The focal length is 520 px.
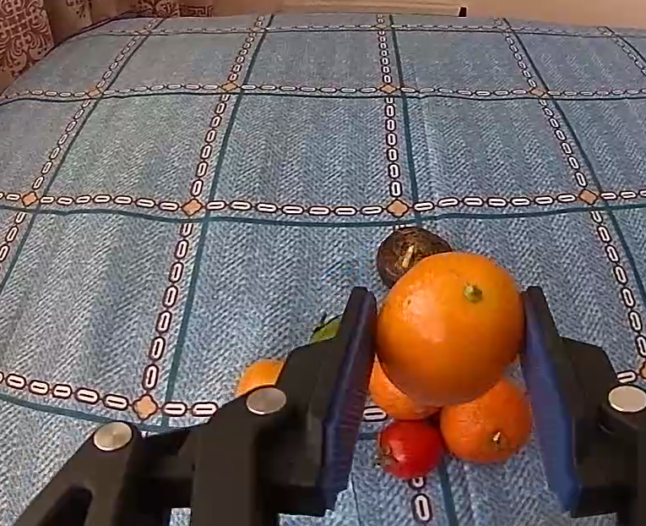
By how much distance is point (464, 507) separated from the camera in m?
0.199

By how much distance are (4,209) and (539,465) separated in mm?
353

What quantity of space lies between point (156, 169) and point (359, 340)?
0.269 meters

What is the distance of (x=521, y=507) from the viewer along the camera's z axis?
0.645 feet

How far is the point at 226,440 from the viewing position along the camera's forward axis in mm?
77

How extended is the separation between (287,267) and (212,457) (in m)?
0.213

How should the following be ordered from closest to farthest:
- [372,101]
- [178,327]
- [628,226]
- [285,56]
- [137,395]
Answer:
[137,395]
[178,327]
[628,226]
[372,101]
[285,56]

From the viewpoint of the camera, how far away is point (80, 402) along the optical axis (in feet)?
0.764

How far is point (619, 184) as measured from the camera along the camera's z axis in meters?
0.309

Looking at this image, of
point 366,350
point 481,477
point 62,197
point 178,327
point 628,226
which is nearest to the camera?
point 366,350

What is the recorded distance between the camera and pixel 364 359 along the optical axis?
10.7cm

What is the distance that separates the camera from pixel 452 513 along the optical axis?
0.198 meters

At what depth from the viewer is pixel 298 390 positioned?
0.092m

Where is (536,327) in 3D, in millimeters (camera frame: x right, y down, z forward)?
(42, 14, 99)

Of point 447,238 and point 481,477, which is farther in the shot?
point 447,238

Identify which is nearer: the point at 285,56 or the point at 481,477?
the point at 481,477

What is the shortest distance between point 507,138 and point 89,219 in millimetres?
290

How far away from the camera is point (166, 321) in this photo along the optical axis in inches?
10.44

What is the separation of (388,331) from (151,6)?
79.8cm

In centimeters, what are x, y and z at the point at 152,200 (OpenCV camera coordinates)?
(-10.9, -3.5, 31.7)

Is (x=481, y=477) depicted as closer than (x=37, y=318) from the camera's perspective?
Yes

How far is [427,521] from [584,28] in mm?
515

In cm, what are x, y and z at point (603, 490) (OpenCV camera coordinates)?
(3.8, 3.5, 6.3)
